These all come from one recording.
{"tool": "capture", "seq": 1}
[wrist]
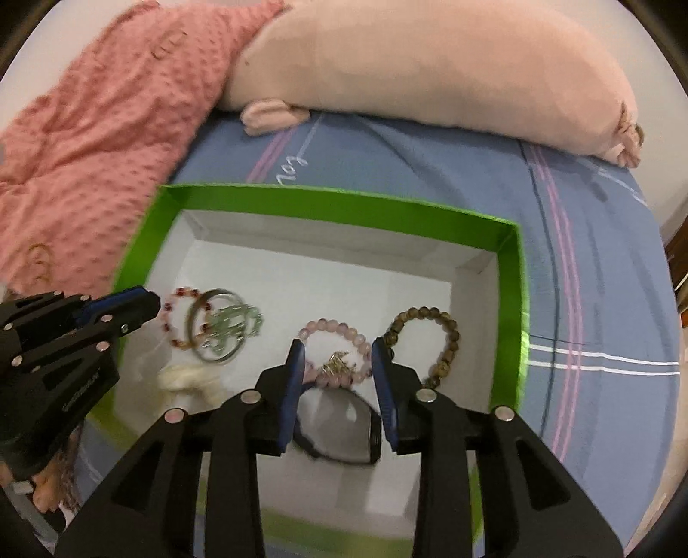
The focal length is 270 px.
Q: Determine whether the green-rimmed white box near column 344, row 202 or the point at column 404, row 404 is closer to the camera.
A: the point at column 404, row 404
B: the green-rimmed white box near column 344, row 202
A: A
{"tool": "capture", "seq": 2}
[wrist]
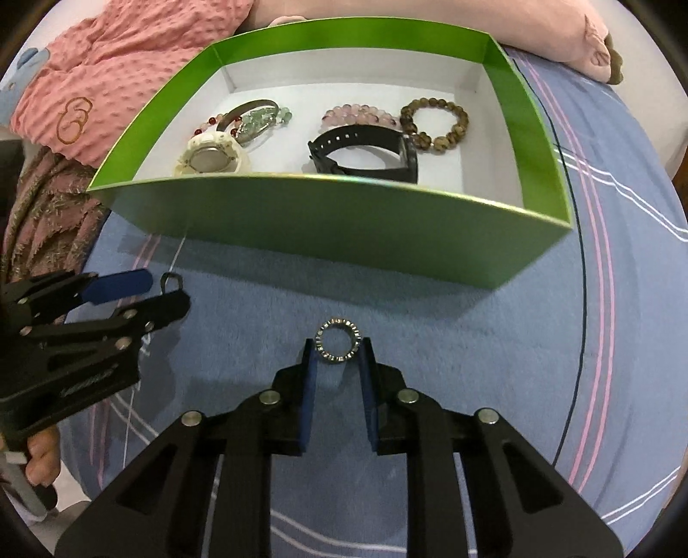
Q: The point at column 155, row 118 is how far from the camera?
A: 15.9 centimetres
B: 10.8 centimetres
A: A
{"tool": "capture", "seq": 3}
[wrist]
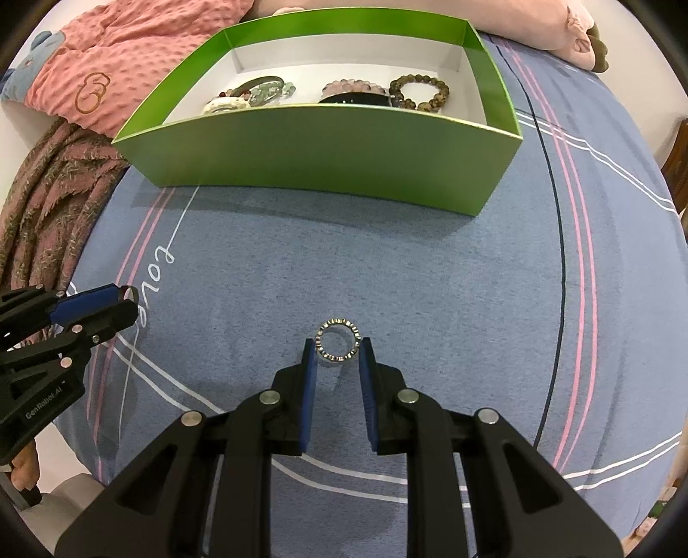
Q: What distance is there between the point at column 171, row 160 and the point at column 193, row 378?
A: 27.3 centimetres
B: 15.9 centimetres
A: B
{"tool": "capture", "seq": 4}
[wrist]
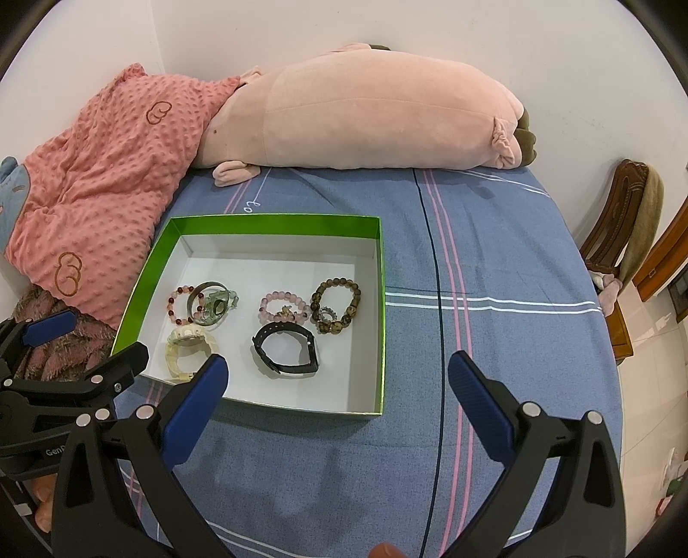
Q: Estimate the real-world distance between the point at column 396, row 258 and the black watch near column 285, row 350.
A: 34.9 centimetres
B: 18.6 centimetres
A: B
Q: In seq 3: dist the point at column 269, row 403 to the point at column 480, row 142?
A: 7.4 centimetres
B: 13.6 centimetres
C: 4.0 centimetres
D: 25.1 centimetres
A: B
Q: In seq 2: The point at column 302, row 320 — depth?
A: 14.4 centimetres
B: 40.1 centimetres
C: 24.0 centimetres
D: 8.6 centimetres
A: A
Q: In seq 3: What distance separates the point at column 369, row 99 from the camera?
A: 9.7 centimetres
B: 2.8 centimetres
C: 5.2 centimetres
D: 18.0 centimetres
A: D
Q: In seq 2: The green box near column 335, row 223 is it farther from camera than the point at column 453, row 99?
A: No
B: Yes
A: A
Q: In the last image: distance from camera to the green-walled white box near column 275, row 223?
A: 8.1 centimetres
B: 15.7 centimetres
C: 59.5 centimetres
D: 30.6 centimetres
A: D
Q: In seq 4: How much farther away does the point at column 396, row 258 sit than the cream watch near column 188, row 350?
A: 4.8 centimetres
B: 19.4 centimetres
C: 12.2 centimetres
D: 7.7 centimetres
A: D
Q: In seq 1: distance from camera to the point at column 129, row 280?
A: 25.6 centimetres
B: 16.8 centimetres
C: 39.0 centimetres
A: B
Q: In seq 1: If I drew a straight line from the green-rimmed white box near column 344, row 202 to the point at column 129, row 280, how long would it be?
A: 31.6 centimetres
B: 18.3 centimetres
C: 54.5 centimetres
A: B
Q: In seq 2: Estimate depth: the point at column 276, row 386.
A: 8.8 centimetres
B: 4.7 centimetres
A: A
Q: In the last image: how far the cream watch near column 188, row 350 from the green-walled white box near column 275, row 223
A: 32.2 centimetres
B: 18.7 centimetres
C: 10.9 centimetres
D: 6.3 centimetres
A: B
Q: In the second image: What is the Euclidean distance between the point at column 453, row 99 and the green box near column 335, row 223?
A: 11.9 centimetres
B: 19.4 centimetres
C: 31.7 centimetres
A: B
